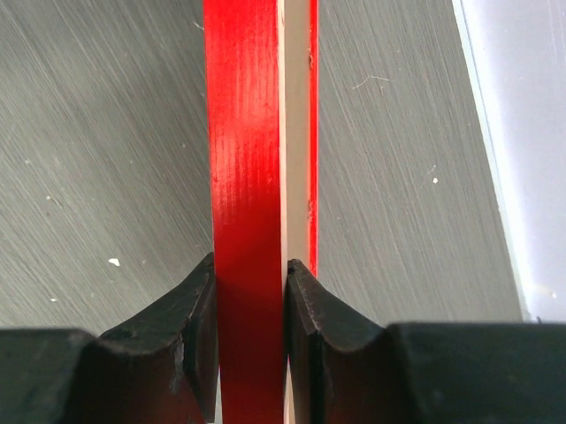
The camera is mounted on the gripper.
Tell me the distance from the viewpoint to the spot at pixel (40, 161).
About 12.6 inches.
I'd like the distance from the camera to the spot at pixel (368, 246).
About 19.7 inches.
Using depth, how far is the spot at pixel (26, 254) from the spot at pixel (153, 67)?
About 8.1 inches.
